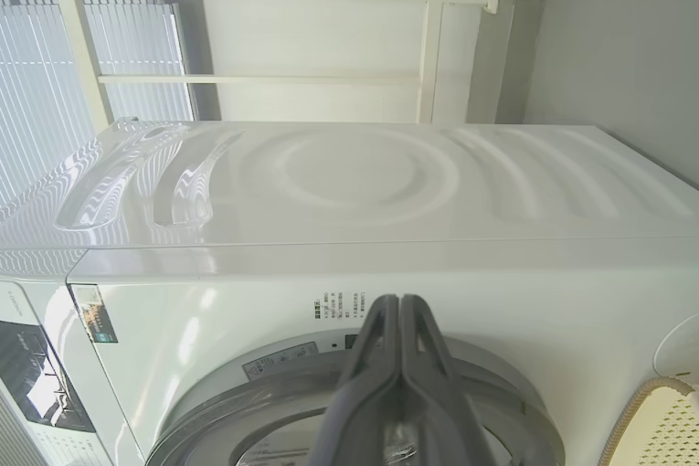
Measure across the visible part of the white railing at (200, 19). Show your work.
Actual size ≈ 88.3 cm
Edge pixels: (63, 19), (441, 19)
Apparent size = 441 - 63 = 378 px
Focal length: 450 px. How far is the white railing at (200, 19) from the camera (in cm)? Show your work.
Distance from the camera = focal length * actual size / apparent size = 450 * 88.3 / 378 = 105.1 cm
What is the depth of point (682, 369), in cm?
49.5
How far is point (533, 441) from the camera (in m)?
0.455
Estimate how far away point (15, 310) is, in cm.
39.8
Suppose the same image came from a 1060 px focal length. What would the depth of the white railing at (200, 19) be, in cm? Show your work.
Distance from the camera = focal length * actual size / apparent size = 1060 * 88.3 / 378 = 247.6 cm
